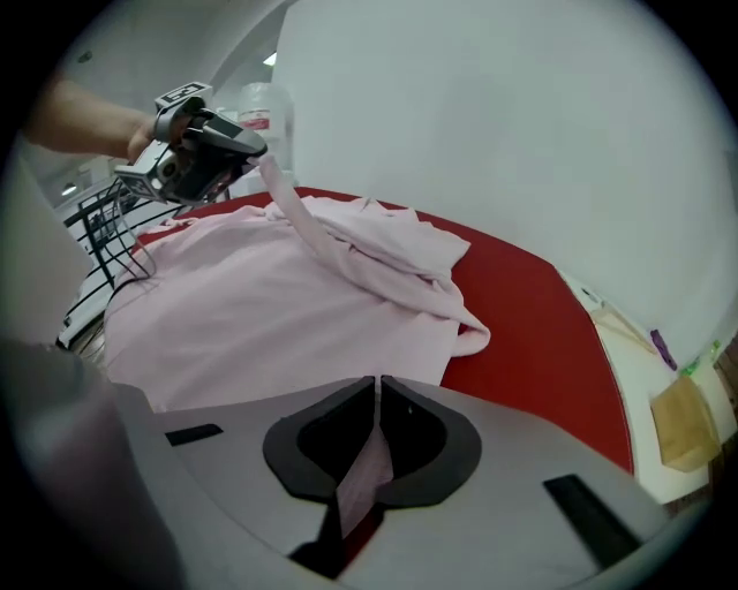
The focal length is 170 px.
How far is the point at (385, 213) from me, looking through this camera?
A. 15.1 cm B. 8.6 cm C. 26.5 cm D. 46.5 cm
D
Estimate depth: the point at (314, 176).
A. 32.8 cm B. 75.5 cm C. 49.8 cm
B
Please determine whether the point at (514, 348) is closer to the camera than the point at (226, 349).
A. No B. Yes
A
